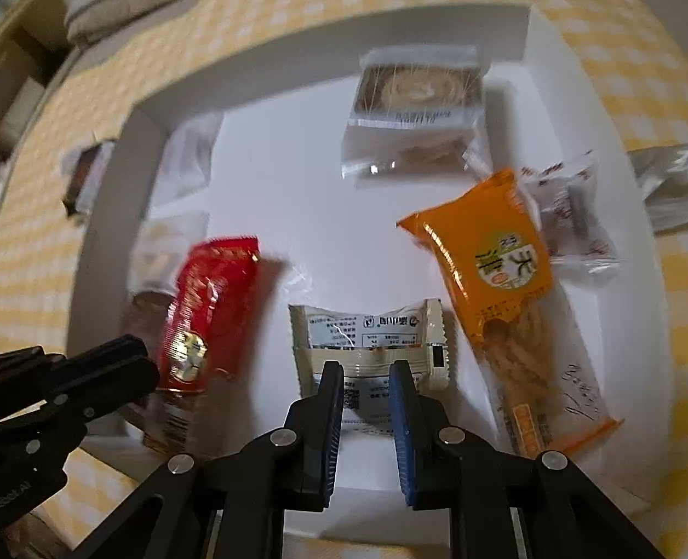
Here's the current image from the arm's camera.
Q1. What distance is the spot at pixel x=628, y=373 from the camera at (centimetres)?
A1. 9.9 centimetres

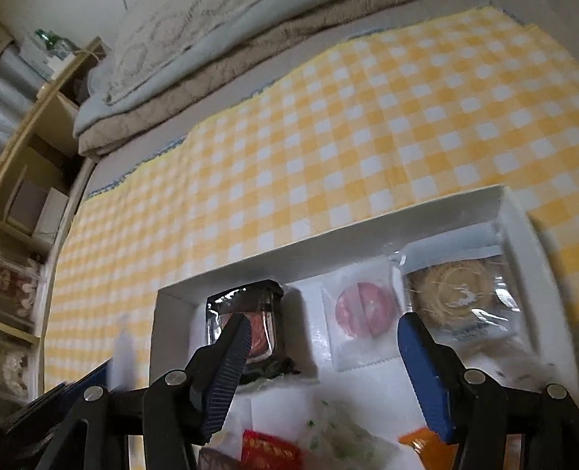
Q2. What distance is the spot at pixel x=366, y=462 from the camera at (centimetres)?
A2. 15.3 centimetres

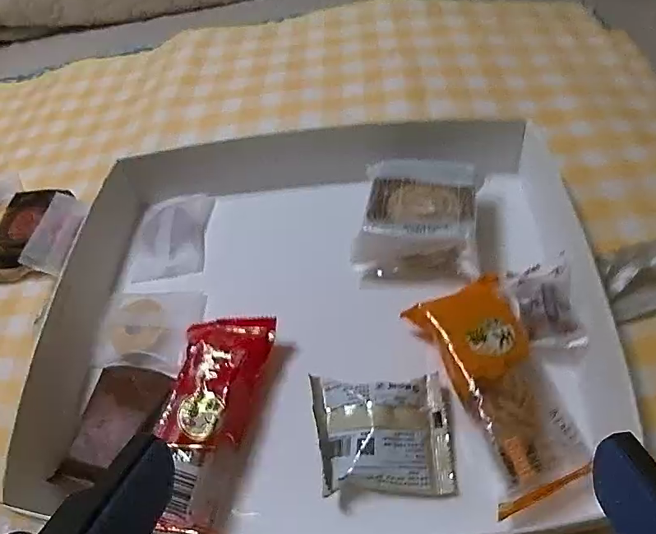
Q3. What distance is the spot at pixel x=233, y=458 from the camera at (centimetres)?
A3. 24.3 centimetres

